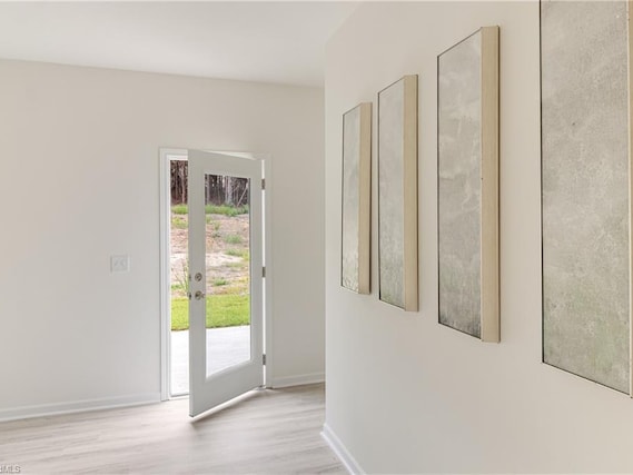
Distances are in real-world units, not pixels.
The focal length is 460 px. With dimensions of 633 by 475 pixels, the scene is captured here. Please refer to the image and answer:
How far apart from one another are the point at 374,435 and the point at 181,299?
5367 mm

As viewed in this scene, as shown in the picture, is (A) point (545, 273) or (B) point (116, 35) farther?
(B) point (116, 35)

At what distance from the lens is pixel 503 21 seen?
1393 mm

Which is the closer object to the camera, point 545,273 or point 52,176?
point 545,273

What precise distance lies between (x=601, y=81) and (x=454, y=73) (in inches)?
24.1

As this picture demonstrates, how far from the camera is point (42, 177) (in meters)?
3.53

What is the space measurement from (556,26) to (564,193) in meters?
0.42

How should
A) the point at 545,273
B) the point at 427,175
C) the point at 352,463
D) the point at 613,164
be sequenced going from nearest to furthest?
the point at 613,164
the point at 545,273
the point at 427,175
the point at 352,463

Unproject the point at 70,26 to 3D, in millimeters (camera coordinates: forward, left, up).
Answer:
(2831, 1478, 1271)

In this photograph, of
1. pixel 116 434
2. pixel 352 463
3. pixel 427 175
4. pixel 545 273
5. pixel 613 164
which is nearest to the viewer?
pixel 613 164

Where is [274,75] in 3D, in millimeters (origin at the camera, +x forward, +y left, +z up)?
(3789, 343, 1322)

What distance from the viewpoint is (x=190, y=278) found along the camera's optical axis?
3476 millimetres

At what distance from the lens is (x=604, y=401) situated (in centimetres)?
105

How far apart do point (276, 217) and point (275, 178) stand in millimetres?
340

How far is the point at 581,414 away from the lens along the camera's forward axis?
112 cm

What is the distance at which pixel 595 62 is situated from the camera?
1041mm

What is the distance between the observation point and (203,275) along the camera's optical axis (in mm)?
3543

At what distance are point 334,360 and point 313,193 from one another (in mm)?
1726

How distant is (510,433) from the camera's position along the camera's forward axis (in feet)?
4.51

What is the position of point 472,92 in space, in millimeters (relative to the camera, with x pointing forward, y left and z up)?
(1479, -500, 464)

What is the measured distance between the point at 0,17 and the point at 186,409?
2865mm

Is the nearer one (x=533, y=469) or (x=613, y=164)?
(x=613, y=164)

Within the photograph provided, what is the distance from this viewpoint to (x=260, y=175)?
13.1 ft
